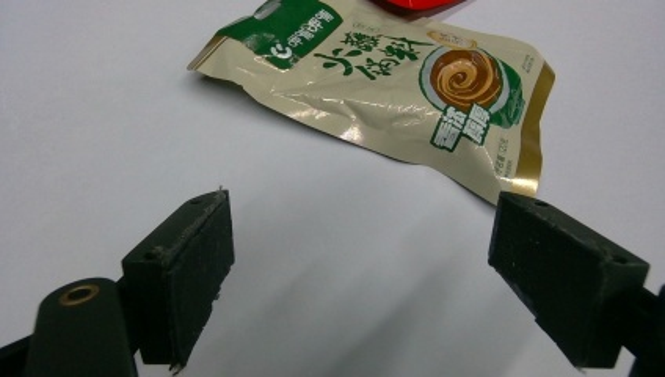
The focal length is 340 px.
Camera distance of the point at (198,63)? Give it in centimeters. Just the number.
17.2
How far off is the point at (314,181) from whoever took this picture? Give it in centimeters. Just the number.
15.3
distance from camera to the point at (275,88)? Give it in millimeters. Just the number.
173
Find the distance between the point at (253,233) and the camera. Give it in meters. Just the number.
0.138
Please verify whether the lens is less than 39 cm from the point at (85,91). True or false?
true
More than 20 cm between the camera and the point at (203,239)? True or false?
false
